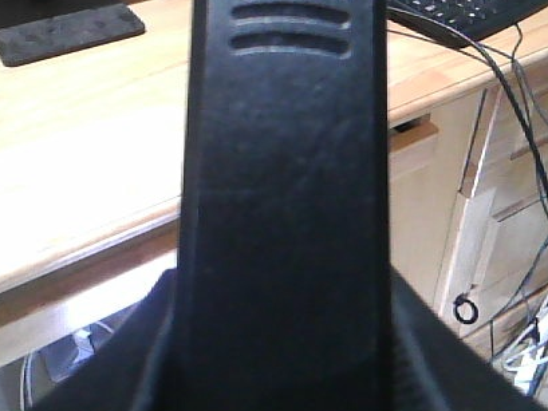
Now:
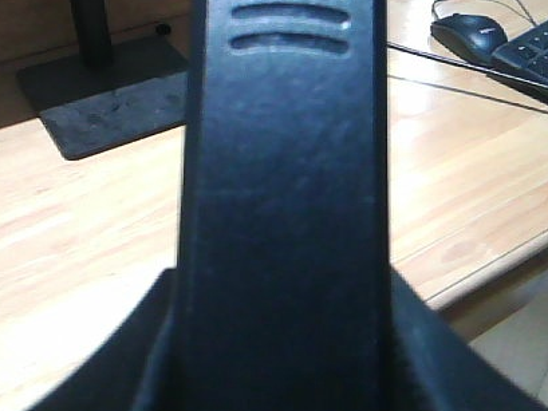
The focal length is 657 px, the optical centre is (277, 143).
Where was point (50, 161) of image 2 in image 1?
out of view
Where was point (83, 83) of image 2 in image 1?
[27, 13]
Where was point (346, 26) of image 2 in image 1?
moved
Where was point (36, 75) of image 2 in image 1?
out of view
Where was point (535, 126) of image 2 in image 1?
[396, 44]
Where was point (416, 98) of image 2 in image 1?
hidden
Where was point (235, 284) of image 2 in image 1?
on the gripper
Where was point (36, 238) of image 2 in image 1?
out of view
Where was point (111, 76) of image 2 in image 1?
[51, 8]
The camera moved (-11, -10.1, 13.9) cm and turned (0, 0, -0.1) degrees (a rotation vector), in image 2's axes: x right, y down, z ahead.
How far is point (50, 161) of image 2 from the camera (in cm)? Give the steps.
Same point in image 1: out of view, so can't triangulate
Depth ≈ 60.3 cm
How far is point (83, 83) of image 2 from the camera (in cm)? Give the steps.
Same point in image 1: (27, 13)
Lens distortion: small
With the camera's turn undone = (27, 13) rotated by (0, 0, 0.1) degrees = (27, 13)
Disparity in y = 13 - 83 = -70 px
Pixels from centre = 13 - 143 = -130 px
Depth = (focal length × move down - pixels from centre × move ahead) / disparity = (657 × (-10.1) - (-130) × 13.9) / (-70) = (-6635.7 - (-1807)) / (-70) = -4828.7 / (-70) = 69.0 cm
